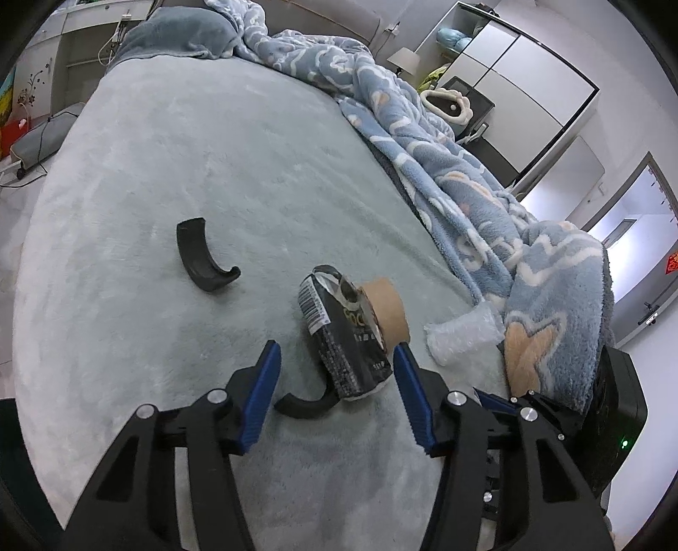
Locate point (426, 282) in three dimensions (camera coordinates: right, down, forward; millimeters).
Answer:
(98, 1, 274)

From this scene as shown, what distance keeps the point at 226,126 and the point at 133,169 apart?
0.152 m

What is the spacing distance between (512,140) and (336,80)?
1596 mm

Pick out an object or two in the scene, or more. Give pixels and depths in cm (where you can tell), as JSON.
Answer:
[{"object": "clear crumpled plastic wrap", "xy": [462, 335]}, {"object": "wardrobe", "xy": [521, 98], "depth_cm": 121.1}, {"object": "brown tape core", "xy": [388, 310], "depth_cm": 15.5}, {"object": "black snack bag", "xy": [344, 339], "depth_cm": 12.9}, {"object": "blue patterned blanket", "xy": [445, 170], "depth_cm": 38.5}]

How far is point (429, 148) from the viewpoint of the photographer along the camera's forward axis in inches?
16.05

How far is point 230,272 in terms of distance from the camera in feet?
0.485

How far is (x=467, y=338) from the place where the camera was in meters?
0.184

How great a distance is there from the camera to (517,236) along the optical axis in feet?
1.017

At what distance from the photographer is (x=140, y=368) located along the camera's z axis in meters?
0.100

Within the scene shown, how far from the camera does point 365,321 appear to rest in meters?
0.150

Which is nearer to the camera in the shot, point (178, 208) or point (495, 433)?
point (495, 433)

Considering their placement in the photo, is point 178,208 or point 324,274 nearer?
point 324,274

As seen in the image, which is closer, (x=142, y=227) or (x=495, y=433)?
(x=495, y=433)

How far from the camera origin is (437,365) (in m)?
0.207

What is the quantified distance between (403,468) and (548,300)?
22.7 centimetres

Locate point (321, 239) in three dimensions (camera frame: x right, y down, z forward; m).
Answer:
(-0.013, -0.037, 0.228)

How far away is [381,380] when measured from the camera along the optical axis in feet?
0.466

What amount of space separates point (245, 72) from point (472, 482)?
0.773 meters
